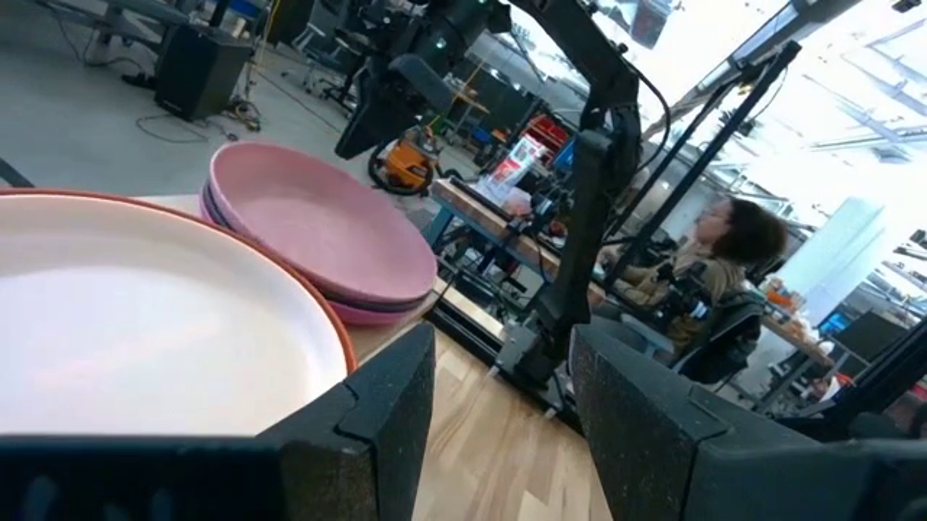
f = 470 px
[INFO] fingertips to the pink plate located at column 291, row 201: 37 cm
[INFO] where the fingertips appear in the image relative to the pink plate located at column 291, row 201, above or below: below
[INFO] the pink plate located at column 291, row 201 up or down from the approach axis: down
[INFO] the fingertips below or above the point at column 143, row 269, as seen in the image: below
